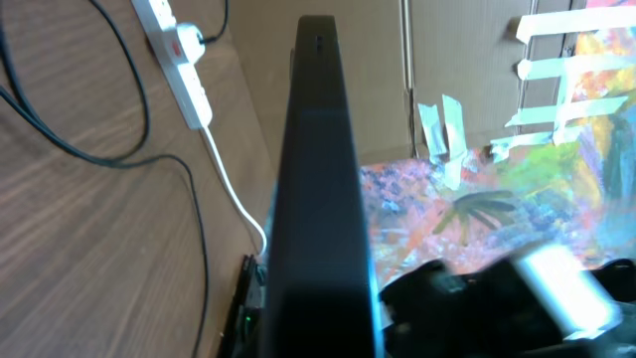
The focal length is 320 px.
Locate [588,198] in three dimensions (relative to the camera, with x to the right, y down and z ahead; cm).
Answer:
(94.6, 6.5, 111.9)

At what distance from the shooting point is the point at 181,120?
0.49m

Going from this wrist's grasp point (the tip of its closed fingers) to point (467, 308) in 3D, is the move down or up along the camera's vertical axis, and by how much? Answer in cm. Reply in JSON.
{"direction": "down", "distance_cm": 4.2}

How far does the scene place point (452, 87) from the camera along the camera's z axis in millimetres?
904

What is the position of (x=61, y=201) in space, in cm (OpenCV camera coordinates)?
(-22.0, 1.8, 27.3)

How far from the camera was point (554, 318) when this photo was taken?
140 mm

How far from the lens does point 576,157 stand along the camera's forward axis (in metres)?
1.03

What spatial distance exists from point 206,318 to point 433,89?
0.80 meters

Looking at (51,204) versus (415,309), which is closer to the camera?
(415,309)

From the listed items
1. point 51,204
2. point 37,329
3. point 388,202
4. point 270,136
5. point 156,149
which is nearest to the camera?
point 37,329

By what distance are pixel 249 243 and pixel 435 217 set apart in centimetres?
73.1

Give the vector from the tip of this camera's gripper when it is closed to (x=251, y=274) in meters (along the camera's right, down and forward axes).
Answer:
(-0.130, 0.153, 0.538)

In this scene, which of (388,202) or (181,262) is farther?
(388,202)

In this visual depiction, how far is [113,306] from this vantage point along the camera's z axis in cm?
31.0

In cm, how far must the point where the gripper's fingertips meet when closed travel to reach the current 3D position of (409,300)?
12.5

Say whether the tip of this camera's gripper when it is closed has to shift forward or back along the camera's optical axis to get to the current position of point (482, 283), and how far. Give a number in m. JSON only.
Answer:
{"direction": "forward", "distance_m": 0.072}

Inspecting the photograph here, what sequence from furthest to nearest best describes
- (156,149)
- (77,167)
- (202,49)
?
(202,49) → (156,149) → (77,167)

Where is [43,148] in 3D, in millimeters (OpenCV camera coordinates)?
(-228, -26, 264)

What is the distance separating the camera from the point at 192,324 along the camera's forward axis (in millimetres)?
437

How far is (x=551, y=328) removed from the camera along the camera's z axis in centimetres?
14.2

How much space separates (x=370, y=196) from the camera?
1110 mm

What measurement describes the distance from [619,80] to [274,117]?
976 millimetres

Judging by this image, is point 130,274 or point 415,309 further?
point 130,274

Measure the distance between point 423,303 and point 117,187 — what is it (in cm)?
32.0

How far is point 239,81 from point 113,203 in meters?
0.56

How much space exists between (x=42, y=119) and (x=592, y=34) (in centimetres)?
114.9

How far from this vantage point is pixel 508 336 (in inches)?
6.48
